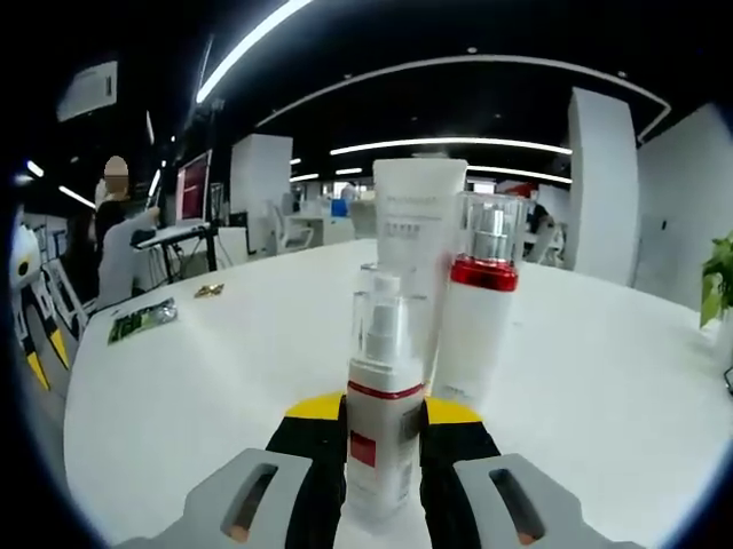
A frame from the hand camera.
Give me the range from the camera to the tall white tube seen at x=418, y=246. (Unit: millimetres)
139 millimetres
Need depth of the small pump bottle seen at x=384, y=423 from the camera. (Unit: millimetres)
85 millimetres
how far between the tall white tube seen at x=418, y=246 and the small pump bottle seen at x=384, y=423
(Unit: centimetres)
9.6 centimetres
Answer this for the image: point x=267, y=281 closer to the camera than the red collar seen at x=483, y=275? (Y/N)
N
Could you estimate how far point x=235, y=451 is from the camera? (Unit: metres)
0.122 metres
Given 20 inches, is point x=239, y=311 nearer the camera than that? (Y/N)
Y
